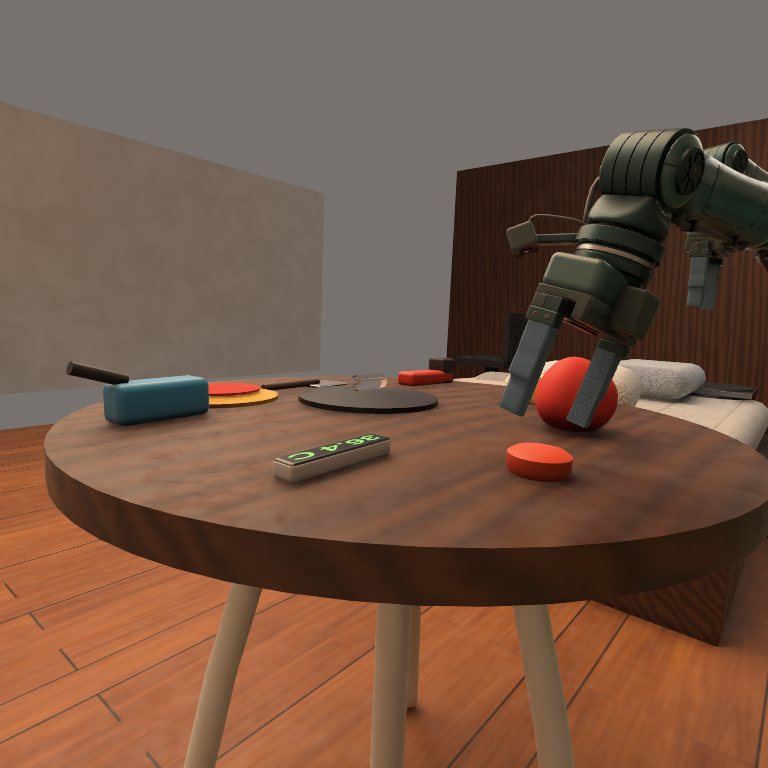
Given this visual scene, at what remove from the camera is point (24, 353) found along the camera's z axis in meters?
5.08

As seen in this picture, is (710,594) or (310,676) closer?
(310,676)

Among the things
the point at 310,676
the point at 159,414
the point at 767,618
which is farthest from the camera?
the point at 767,618

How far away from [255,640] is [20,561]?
1.00m

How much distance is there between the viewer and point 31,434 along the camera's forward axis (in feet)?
11.57

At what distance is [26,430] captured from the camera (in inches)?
142.89

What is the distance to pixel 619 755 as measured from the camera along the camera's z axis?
1.09 metres

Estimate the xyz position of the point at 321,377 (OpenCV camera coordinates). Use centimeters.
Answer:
(-14.1, -1.5, 115.9)

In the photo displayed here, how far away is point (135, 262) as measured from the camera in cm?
579.4

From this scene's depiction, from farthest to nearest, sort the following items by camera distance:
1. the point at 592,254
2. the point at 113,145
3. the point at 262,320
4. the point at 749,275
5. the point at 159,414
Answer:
the point at 262,320 > the point at 113,145 > the point at 749,275 > the point at 159,414 > the point at 592,254

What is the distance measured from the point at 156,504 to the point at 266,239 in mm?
7191

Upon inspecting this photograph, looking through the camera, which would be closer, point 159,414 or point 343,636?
point 159,414

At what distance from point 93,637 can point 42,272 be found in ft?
15.99

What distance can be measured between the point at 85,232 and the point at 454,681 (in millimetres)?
5732

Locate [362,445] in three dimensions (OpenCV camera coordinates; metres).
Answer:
(-0.020, 0.059, 0.490)

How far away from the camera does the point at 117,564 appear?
180.9 centimetres

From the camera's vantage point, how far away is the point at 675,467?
0.53m

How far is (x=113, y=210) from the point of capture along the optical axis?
5.55m

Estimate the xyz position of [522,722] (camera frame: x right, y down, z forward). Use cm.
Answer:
(31.5, 77.0, 117.2)

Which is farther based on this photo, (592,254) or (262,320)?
(262,320)

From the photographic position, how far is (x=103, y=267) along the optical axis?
5543 mm

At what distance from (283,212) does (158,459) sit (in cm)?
733.2

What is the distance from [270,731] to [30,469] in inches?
93.81
